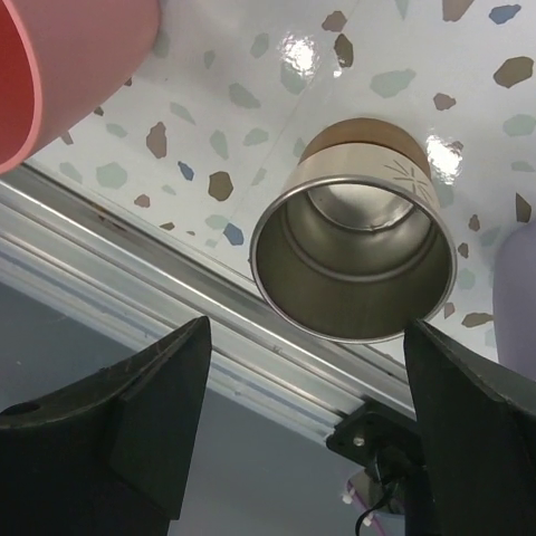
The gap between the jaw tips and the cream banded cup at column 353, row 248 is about 3.6 in.
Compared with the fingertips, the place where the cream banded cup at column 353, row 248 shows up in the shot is higher.
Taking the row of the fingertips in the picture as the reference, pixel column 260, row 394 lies below it.
